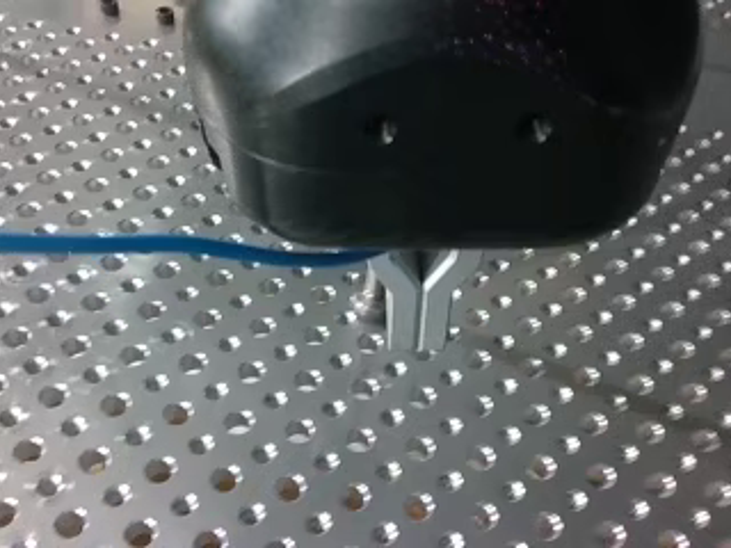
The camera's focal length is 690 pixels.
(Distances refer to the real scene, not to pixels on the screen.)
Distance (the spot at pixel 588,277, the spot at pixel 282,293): 0.13 meters.
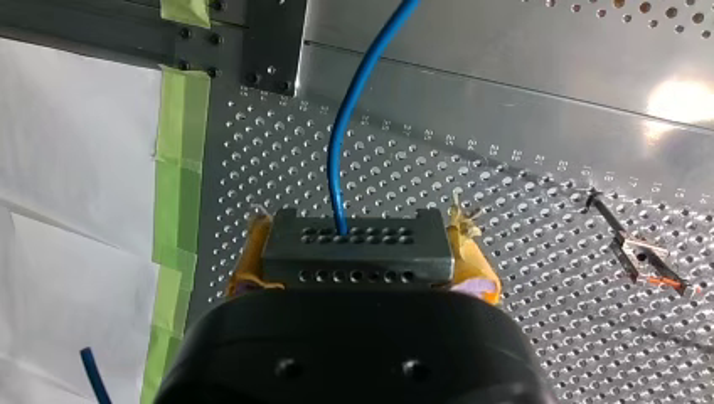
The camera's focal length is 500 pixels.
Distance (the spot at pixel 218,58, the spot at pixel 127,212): 0.21 meters.
